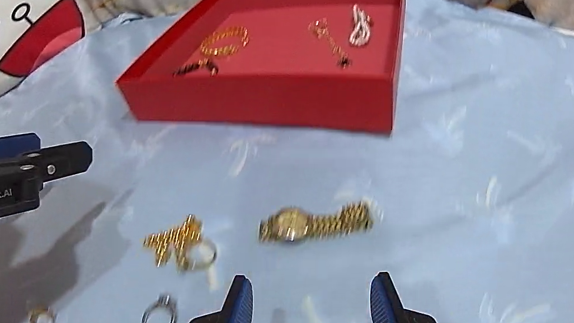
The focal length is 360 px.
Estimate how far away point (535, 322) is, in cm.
15.4
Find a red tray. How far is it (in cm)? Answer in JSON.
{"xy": [287, 77], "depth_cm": 24.3}
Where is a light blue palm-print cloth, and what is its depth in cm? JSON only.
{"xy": [551, 213], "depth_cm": 20.2}
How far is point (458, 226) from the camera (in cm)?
20.3
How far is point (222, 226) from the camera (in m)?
0.217
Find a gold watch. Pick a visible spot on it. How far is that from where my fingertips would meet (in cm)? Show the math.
Where the fingertips would meet: pixel (313, 296), depth ~ 12.9 cm
Gold watch: pixel (290, 223), depth ~ 20.7 cm
Forward = object depth - fingertip depth = 20.7 - 12.9 = 7.8 cm
Right of the fingertips ~ -1.3 cm
Down from the fingertips ~ -2.1 cm
Distance = sqrt(forward**2 + right**2 + down**2) = sqrt(7.8**2 + (-1.3)**2 + (-2.1)**2) = 8.2 cm
